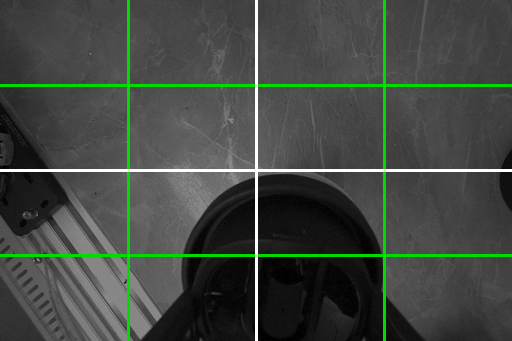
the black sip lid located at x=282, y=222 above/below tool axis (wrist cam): 3.5 cm up
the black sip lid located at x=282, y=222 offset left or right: 0.1 cm right
